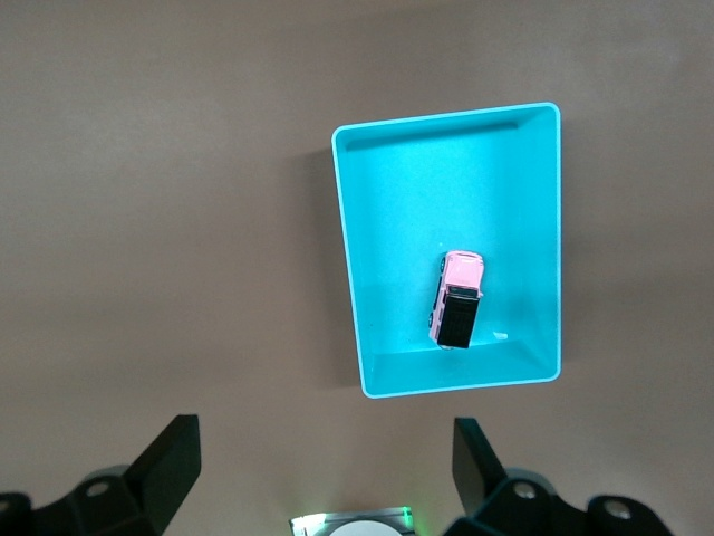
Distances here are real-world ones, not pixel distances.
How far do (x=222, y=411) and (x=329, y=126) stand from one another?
1.442ft

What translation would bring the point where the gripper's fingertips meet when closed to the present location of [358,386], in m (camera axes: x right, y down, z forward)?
(0.009, 0.112, 0.470)

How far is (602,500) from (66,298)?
0.693 metres

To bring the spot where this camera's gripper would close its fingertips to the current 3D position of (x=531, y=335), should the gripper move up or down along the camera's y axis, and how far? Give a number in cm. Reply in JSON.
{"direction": "down", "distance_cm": 2.8}

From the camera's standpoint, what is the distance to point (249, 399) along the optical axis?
0.641 meters

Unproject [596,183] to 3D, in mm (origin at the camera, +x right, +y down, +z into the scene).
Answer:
(308, -112, 558)

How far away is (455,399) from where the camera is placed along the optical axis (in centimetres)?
63.6

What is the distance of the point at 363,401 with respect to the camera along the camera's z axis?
63.9 cm

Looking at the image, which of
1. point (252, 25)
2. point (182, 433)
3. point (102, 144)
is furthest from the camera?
point (102, 144)

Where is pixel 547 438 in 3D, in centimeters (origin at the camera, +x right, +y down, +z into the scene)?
(28.4, 25.5, 64.9)

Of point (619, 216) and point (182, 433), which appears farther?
point (619, 216)

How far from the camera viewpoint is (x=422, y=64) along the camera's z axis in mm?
527

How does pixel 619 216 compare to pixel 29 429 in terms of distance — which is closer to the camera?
pixel 619 216

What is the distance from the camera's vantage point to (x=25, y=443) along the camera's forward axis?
663mm

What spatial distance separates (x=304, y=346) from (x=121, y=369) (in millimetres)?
275

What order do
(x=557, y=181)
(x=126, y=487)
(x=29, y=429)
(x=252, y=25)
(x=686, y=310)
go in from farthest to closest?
(x=29, y=429) > (x=686, y=310) > (x=252, y=25) > (x=557, y=181) > (x=126, y=487)

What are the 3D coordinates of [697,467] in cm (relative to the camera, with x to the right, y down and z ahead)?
(51.9, 30.3, 65.7)

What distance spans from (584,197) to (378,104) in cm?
29.3

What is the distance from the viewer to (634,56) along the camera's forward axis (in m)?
0.521

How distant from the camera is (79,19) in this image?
0.521 meters

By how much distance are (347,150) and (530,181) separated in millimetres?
229

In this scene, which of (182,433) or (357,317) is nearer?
(182,433)

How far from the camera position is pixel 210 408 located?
64.5 centimetres

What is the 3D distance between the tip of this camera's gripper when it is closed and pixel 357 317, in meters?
0.344

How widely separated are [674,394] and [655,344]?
89 mm

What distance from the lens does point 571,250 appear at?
57.9 cm

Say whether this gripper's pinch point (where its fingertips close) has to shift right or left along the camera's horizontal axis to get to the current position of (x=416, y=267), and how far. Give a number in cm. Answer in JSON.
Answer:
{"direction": "right", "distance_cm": 8.8}
